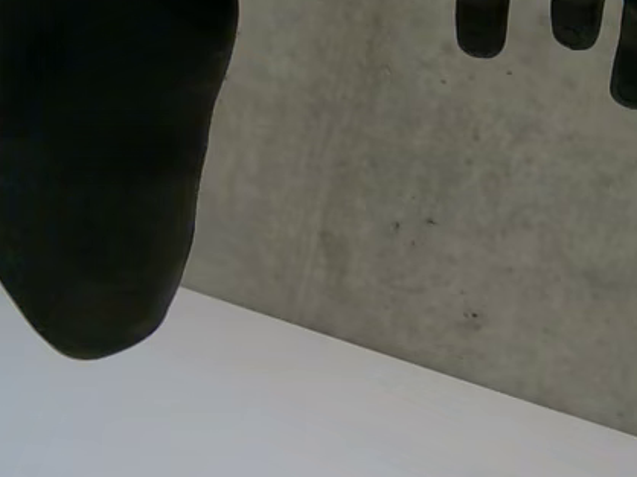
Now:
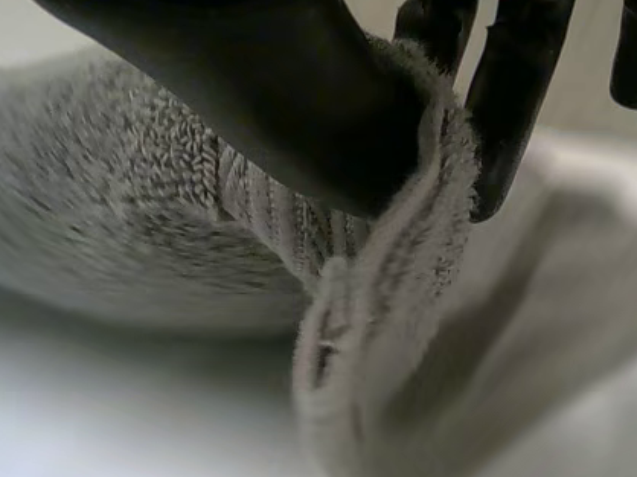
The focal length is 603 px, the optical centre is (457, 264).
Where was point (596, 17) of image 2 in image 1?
[388, 251]
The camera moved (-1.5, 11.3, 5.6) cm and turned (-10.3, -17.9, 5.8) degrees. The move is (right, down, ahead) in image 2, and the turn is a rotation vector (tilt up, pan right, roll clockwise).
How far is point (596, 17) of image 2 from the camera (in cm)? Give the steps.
Match in image 1: (388, 251)
Lens distortion: small
Corrected for the turn = (388, 251) rotated by (10.3, 17.9, -5.8) degrees = (572, 137)
Parallax in y = 137 - 17 = 120 px
Pixels from centre = 137 - 264 = -127 px
Depth = (focal length * move down - pixels from centre * move ahead) / parallax = (603 * 11.3 - (-127) * 5.6) / 120 = (6813.9 - (-711.2)) / 120 = 7525.1 / 120 = 62.7 cm
